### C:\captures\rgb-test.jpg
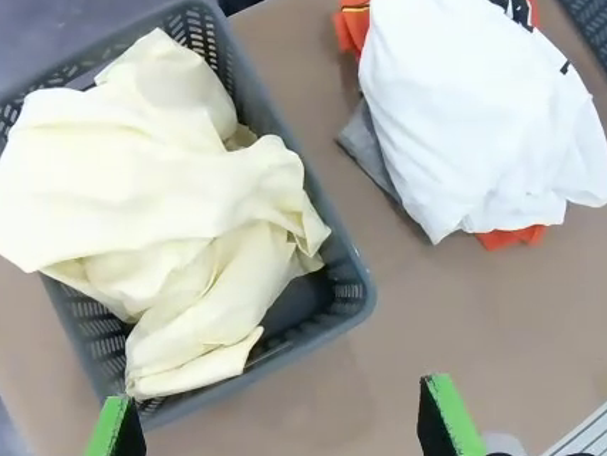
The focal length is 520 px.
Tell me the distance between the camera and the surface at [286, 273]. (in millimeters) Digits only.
409

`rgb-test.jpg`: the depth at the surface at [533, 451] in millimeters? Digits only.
497

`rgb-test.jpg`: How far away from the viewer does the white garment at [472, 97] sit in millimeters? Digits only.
438

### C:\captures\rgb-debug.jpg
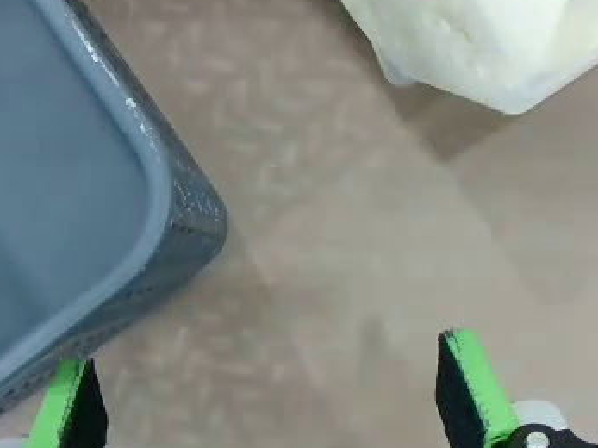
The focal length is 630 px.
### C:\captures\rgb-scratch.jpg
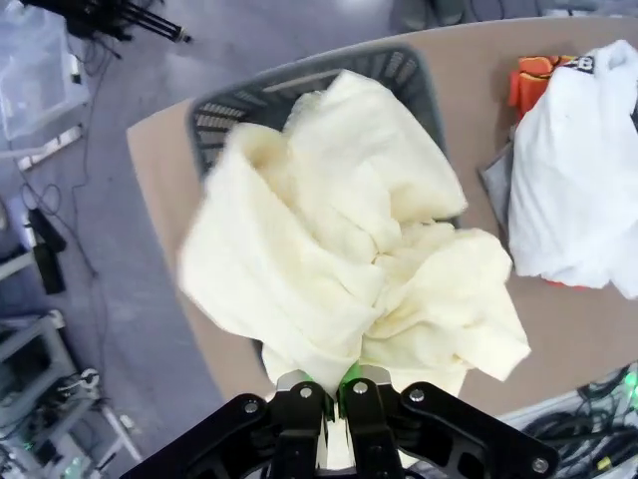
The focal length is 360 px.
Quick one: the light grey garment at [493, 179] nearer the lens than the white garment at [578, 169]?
No.

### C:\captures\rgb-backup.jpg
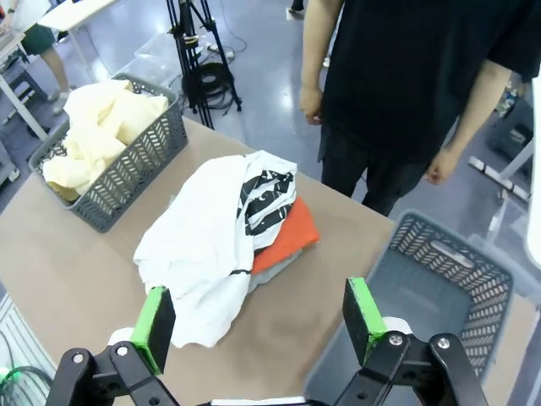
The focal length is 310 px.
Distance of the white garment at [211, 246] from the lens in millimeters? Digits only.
422

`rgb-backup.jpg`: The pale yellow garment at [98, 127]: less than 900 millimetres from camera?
Yes.

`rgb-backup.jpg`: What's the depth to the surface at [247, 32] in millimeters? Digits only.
2360

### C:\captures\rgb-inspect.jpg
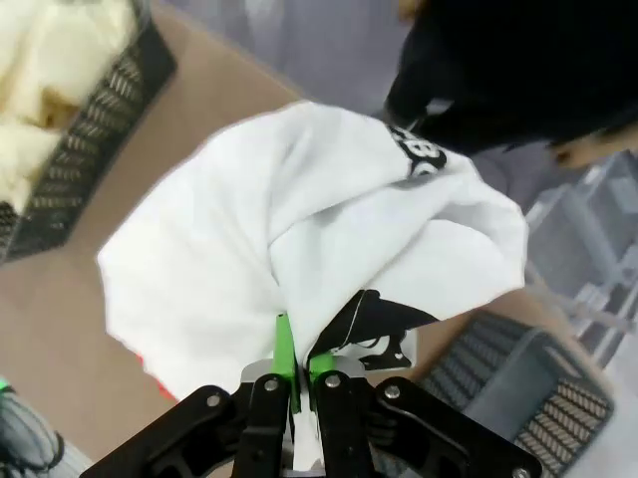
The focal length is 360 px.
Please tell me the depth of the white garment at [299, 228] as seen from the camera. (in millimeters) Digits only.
130

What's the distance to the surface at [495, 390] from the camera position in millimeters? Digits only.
424

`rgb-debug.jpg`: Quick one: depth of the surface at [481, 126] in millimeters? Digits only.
246

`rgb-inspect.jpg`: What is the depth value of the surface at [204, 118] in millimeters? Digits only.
378

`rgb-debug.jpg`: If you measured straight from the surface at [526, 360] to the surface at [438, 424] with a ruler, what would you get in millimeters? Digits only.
44

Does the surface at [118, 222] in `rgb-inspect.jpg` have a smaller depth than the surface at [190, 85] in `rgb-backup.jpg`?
Yes.

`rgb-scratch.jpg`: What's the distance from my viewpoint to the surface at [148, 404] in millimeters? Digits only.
1738

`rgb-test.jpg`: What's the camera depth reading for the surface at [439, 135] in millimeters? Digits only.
454

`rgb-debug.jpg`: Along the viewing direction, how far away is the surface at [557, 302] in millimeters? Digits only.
241

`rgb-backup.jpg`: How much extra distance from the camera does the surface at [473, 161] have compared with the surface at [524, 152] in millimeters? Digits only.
313

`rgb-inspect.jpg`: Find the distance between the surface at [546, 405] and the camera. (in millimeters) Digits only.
423

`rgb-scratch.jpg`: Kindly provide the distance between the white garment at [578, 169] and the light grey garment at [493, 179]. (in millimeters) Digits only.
110

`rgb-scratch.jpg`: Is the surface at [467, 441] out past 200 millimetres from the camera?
No.

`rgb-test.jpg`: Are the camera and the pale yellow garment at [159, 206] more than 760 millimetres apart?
No.

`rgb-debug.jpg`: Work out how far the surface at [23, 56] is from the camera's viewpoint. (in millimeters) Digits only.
261

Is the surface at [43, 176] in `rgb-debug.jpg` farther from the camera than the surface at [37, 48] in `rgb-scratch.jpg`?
No.

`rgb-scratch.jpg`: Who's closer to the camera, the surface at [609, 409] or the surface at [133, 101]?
surface at [609, 409]

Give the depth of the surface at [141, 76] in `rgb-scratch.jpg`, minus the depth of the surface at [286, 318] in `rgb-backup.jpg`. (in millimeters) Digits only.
784

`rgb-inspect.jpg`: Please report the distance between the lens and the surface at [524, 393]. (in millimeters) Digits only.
428

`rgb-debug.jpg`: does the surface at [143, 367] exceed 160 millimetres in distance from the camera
Yes.

